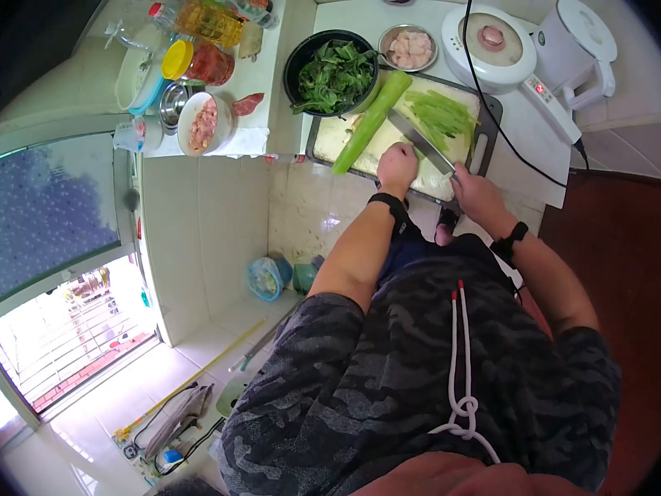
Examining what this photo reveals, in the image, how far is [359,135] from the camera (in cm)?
51.5

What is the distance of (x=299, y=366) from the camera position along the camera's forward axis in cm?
22.3

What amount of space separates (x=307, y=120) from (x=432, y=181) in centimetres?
33.8

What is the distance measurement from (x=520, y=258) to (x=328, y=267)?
313 millimetres

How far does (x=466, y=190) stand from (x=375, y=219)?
7.35 inches

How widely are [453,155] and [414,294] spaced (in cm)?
33.4

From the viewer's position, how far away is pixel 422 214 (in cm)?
122.1

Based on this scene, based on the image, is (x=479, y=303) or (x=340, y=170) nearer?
(x=479, y=303)

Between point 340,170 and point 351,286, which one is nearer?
point 351,286

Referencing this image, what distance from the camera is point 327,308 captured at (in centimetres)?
29.2

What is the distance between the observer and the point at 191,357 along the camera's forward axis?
1.11 meters

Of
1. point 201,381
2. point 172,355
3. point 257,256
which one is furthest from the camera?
point 257,256

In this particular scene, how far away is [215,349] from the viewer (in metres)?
1.25

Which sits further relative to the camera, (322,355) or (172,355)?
(172,355)

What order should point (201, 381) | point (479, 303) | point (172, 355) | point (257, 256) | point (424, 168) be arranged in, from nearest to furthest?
point (479, 303) < point (424, 168) < point (201, 381) < point (172, 355) < point (257, 256)

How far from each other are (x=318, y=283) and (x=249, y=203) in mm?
1185

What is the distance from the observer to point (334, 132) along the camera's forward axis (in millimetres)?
566

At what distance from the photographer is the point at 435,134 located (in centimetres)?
47.3

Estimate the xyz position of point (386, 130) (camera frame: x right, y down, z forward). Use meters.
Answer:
(0.130, -0.271, 0.529)

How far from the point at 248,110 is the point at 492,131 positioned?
0.54 meters

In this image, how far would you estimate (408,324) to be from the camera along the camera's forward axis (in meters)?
0.28

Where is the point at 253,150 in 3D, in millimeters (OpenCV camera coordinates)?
(-168, -214, 507)

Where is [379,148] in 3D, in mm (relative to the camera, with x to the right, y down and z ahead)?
(112, -227, 537)
